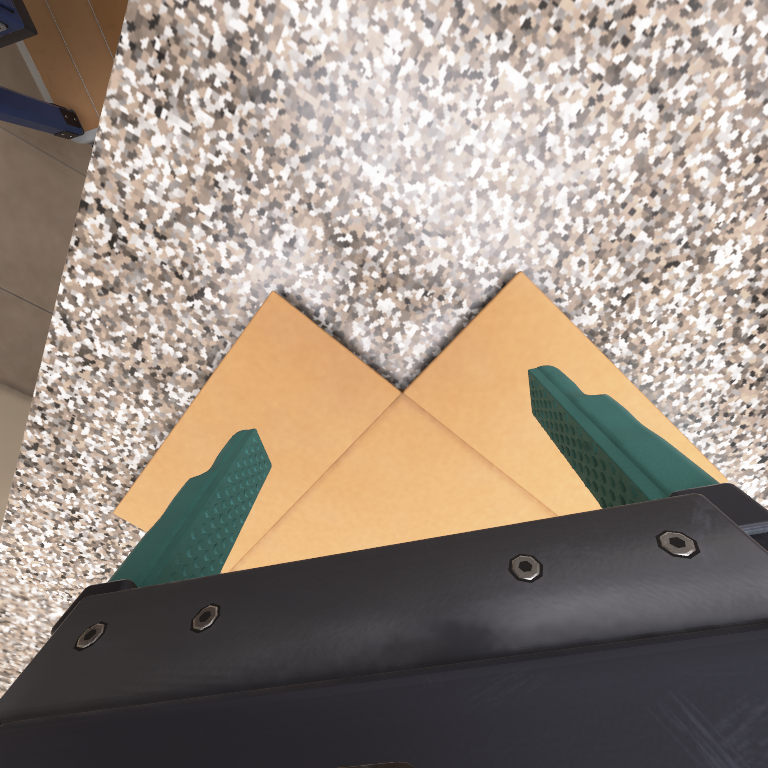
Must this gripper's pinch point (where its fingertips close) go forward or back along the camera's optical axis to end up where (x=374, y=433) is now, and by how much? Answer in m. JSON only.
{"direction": "forward", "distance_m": 0.102}

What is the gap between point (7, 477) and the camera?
1064 mm

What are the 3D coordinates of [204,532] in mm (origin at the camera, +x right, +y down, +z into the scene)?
(-52, 43, 108)

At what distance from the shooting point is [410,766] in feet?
0.119

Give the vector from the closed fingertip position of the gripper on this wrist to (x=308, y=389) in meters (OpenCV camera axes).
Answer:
(-0.052, -0.011, 0.086)

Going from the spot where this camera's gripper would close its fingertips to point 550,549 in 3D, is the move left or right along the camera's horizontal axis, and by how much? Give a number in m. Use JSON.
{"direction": "right", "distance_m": 0.022}

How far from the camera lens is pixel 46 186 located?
3.434ft

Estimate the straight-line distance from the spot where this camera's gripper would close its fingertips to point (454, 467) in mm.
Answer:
129

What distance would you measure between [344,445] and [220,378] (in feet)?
0.300

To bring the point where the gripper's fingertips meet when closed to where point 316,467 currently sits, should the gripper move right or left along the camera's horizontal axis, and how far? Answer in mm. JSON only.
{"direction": "left", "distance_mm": 51}

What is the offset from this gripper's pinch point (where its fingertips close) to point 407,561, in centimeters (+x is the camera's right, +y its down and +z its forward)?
(0.1, 1.4, -9.2)

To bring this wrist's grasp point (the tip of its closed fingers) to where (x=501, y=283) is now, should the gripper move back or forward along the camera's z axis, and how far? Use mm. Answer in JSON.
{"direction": "forward", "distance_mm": 69}

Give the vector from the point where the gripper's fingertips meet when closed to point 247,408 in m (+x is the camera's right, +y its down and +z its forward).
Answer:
(-0.093, 0.001, 0.092)

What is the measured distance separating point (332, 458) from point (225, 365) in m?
0.094

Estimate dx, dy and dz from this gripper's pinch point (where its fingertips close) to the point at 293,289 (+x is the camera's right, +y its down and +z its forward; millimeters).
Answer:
(-58, -72, 72)

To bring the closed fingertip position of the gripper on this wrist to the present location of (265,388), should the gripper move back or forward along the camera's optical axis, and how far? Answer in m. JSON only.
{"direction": "forward", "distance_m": 0.086}

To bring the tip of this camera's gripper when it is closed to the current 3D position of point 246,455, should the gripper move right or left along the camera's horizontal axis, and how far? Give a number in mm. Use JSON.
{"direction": "left", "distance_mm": 56}

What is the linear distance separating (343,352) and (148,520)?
0.678 ft

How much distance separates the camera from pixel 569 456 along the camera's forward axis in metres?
0.116

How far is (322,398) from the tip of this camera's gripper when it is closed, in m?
0.098
